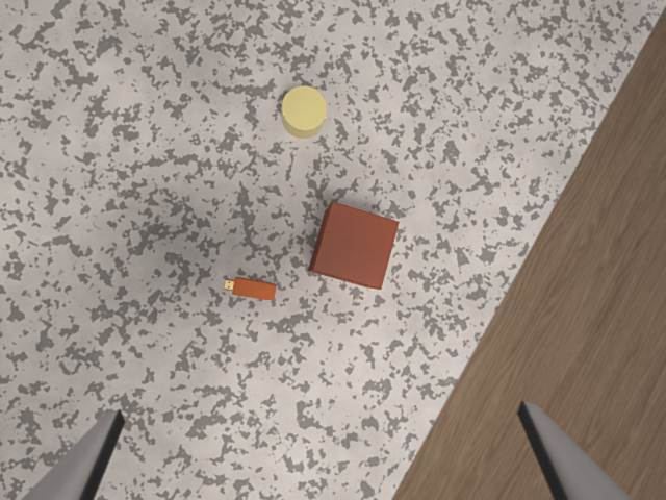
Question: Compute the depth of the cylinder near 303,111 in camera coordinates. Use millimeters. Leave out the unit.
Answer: 349

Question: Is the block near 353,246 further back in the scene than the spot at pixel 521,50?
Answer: No.

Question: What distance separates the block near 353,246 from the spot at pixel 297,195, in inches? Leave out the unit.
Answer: 3.0

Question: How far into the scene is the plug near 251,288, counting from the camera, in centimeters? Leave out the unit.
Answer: 35.2

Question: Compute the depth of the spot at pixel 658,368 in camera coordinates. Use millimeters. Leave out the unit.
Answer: 1408

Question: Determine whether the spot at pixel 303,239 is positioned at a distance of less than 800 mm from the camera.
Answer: Yes.

